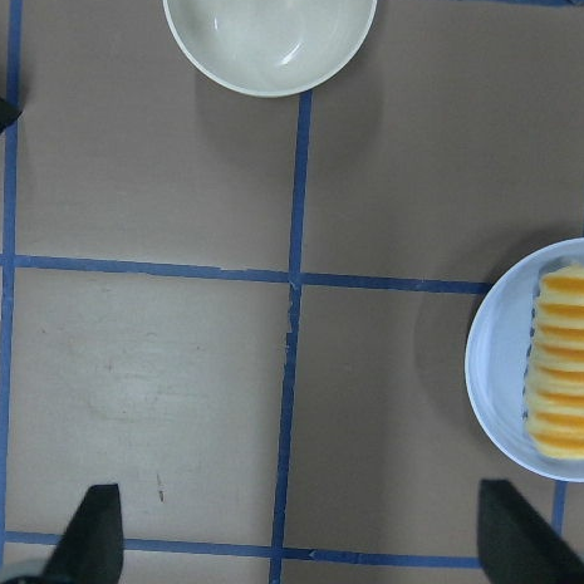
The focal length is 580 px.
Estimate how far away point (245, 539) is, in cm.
50.6
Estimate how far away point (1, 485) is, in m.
0.502
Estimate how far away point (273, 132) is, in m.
0.481
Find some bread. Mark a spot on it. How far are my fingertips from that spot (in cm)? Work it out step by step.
Where the fingertips would meet: at (296, 493), depth ≈ 16.0 cm
Bread: at (572, 386), depth ≈ 45.5 cm
Forward = object depth - fingertip depth = 45.5 - 16.0 = 29.5 cm
Right of the fingertips ≈ 23.9 cm
Down from the fingertips ≈ 2.2 cm
Total distance = √(forward² + right² + down²) = √(29.5² + 23.9² + 2.2²) = 38.0 cm
